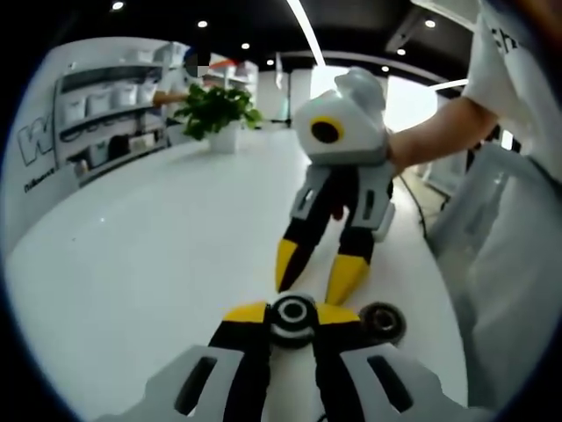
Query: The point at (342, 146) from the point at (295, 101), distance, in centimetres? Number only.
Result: 553.0
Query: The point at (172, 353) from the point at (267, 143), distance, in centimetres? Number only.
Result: 92.4
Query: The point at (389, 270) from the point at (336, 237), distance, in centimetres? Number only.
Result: 7.9
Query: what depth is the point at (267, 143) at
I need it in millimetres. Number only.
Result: 889
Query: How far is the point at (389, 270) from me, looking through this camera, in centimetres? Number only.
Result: 17.7
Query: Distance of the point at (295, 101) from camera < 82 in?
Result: No
